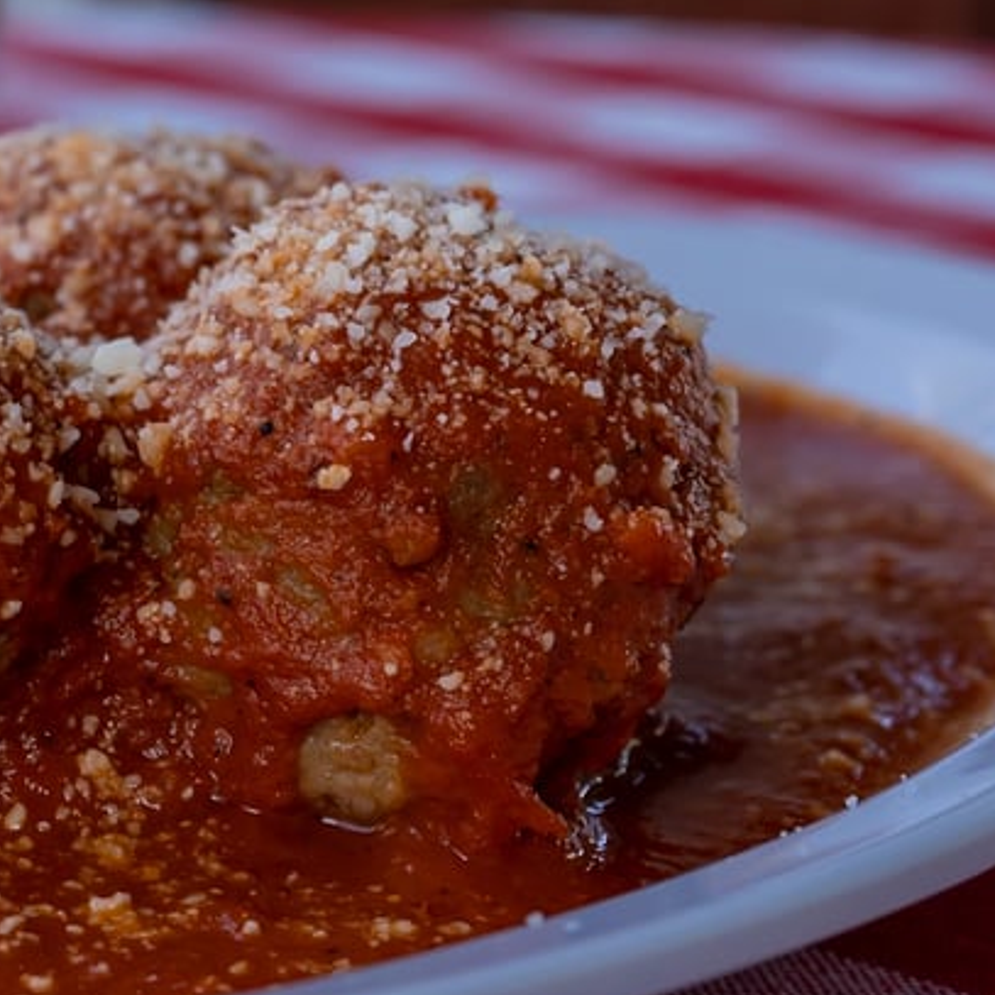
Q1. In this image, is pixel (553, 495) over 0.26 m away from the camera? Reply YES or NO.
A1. YES

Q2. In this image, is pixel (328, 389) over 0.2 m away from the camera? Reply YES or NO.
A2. YES

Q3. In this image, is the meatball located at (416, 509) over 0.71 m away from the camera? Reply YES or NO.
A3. NO

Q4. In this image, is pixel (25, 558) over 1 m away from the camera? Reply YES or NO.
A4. NO

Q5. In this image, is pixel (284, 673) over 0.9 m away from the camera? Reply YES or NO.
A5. NO

